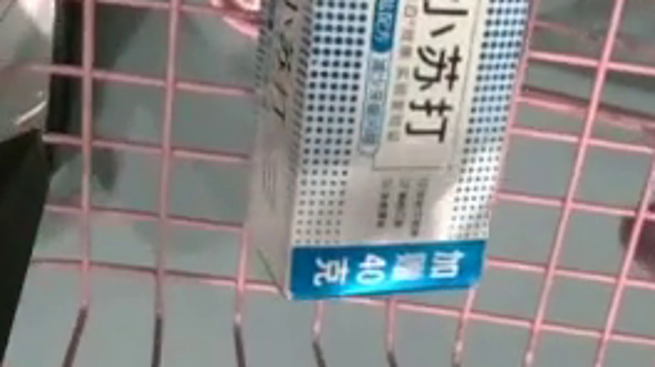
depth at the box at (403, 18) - 18.9cm
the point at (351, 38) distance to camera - 18.7cm
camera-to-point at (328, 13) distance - 18.3cm
